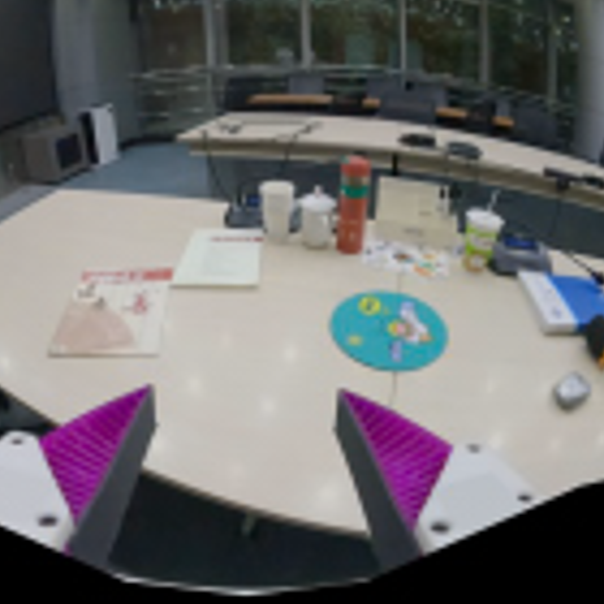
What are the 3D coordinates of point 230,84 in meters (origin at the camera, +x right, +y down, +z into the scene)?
(-0.861, -2.820, 4.268)

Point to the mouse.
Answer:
(571, 390)

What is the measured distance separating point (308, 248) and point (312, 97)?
3335 mm

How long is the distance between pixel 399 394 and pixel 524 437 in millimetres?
226

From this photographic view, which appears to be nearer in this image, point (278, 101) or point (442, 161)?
point (442, 161)

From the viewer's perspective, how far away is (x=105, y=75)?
379.9 cm

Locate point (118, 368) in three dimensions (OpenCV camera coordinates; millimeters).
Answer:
(-295, 117, 562)

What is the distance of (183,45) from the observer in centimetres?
425.3

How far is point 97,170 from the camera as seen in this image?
3.82 m

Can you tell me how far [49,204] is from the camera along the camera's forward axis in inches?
44.63

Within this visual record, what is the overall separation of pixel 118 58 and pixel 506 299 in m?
5.42

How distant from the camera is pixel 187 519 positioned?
101.1 cm

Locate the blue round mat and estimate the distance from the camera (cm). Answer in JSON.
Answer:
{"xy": [390, 330], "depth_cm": 67.7}

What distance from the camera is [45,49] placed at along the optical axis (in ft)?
9.92

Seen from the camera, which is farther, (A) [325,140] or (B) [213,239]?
(A) [325,140]

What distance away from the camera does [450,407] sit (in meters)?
0.53

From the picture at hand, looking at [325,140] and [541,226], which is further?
[541,226]

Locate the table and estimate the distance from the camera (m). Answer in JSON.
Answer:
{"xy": [23, 312], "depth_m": 0.646}

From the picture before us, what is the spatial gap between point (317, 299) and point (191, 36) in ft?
17.22

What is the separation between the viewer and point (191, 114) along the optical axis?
191.26 inches
